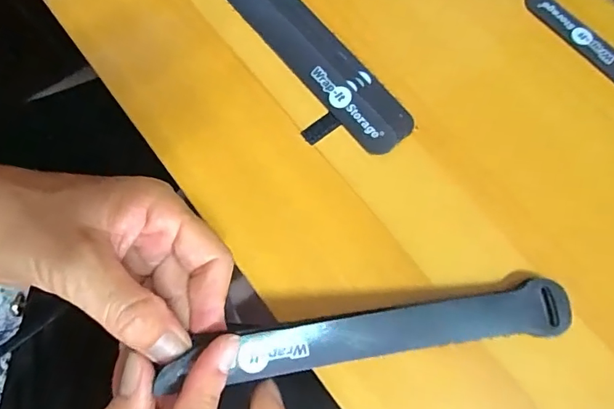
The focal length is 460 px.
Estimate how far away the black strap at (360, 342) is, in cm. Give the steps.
Edges: (161, 368), (569, 306)
Actual size ≈ 19.1 cm
Size in the image = sqrt((569 - 161)^2 + (368 - 306)^2) = 413 px
Distance from the camera = focal length * actual size / size in the image = 460 * 19.1 / 413 = 21.3 cm
